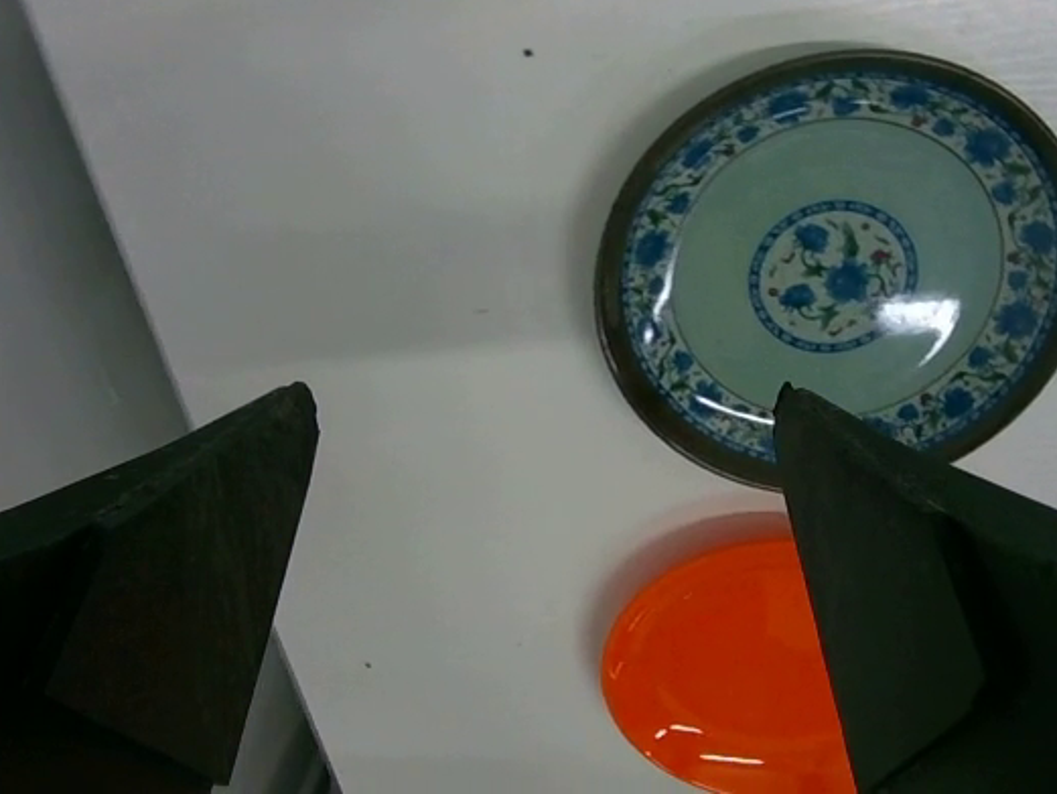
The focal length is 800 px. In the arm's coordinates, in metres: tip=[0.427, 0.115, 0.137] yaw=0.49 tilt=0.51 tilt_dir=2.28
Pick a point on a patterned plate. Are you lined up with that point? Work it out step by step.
Patterned plate: at (861, 230)
Going straight down, the gripper lands at: (597, 240)
Offset right in the picture ≈ 0.083 m
Offset up in the picture ≈ 0.002 m
Picture right, in the arm's axes = (cos(yaw), sin(yaw)) = (cos(0.49), sin(0.49)) = (0.882, 0.471)
Picture up, in the arm's axes = (-sin(yaw), cos(yaw)) = (-0.471, 0.882)
Move = offset right × picture right + offset up × picture up = 0.083 × (0.882, 0.471) + 0.002 × (-0.471, 0.882) = (0.072, 0.041) m
New position = tip + move = (0.427, 0.115) + (0.072, 0.041) = (0.499, 0.156) m
Distance to move = √(0.072² + 0.041²) = 0.083 m
Lined up (within 0.02 m)? 0.083 ≥ 0.02, so no
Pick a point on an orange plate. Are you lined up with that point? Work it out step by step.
Orange plate: at (717, 687)
Going straight down, the gripper lands at: (597, 240)
Offset right in the picture ≈ 0.050 m
Offset up in the picture ≈ -0.204 m
Picture right, in the arm's axes = (cos(yaw), sin(yaw)) = (cos(0.49), sin(0.49)) = (0.882, 0.471)
Picture up, in the arm's axes = (-sin(yaw), cos(yaw)) = (-0.471, 0.882)
Move = offset right × picture right + offset up × picture up = 0.050 × (0.882, 0.471) + (-0.204) × (-0.471, 0.882) = (0.140, -0.156) m
New position = tip + move = (0.427, 0.115) + (0.140, -0.156) = (0.567, -0.041) m
Distance to move = √(0.140² + (-0.156)²) = 0.210 m
Lined up (within 0.02 m)? 0.210 ≥ 0.02, so no
